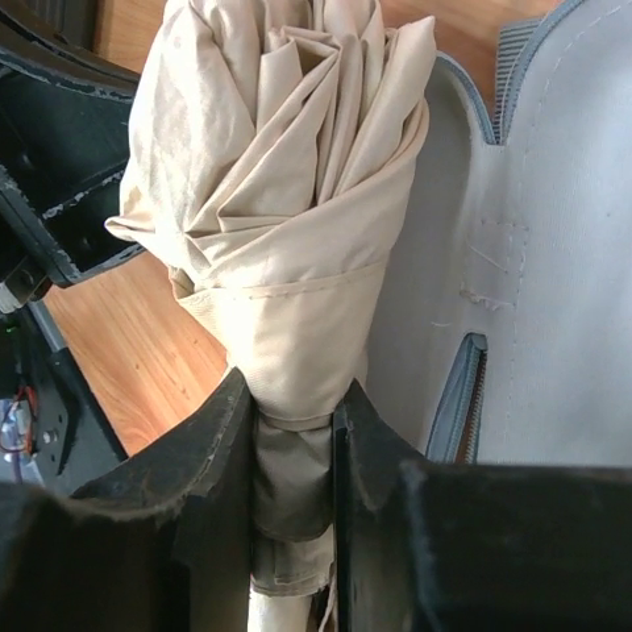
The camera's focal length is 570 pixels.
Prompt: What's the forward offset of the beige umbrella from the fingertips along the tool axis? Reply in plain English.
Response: Ignoring sideways offset, the beige umbrella is ahead of the fingertips along the tool axis by 13 mm.

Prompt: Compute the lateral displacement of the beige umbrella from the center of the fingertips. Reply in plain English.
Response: Lining my fingers up with the beige umbrella takes a sideways move of 2 mm to the left.

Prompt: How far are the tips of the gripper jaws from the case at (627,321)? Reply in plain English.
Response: The Euclidean distance from the gripper fingertips to the case is 82 mm.

